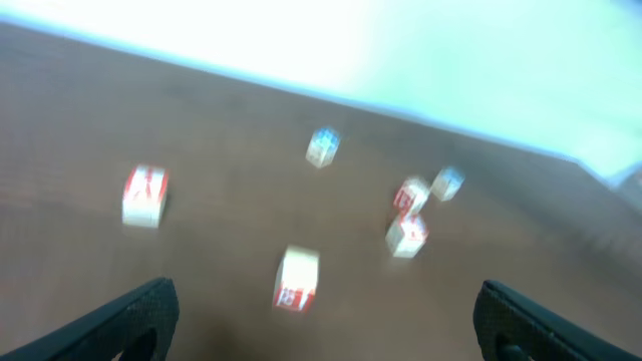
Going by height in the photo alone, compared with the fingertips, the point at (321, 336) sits lower.
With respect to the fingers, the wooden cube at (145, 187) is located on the left.
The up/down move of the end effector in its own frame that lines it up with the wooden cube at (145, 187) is 2.2 inches down.
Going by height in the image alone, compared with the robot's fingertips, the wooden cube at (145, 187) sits higher.
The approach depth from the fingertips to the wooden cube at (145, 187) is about 7.0 inches.
